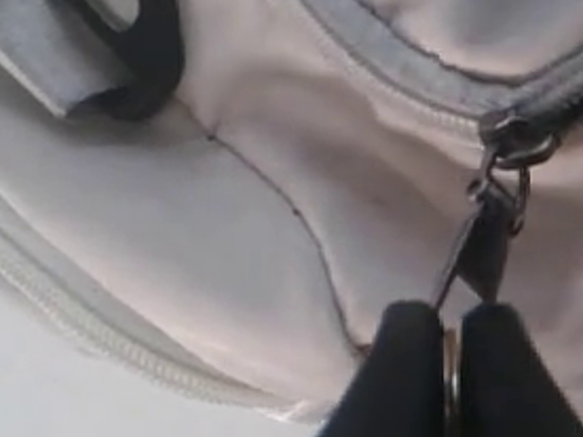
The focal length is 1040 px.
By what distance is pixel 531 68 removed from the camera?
14.4cm

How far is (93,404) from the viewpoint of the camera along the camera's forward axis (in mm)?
415

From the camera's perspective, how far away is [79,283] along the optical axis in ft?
0.580

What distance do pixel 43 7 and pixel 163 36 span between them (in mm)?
24

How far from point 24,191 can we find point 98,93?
0.90 inches

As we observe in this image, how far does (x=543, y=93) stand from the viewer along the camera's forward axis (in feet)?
0.468

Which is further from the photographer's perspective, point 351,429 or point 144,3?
point 144,3

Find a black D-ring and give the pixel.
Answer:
(104,13)

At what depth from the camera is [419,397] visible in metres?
0.095

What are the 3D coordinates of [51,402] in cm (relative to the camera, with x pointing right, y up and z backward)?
(-8.9, -6.8, -42.5)

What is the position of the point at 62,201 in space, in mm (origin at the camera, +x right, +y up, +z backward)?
(-37, 3, -179)

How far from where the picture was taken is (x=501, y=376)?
9.7 cm

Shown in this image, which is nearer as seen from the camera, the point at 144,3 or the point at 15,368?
the point at 144,3

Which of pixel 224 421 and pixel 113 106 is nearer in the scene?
pixel 113 106

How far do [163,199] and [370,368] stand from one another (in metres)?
0.085

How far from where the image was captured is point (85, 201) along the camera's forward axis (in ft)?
0.587

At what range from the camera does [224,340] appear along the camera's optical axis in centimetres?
16.4

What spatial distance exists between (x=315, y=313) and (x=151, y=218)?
0.034m
